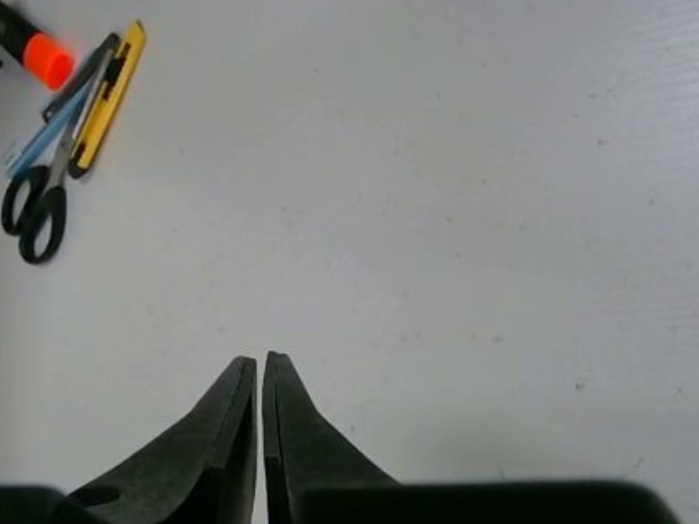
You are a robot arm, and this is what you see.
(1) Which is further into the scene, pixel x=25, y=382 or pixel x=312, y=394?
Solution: pixel x=25, y=382
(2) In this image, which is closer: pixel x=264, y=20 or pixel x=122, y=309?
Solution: pixel x=264, y=20
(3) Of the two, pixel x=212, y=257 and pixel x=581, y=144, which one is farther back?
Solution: pixel x=212, y=257
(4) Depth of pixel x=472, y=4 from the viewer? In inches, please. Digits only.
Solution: 10.9
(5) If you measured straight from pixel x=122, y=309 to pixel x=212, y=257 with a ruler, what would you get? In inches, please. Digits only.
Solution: 3.2
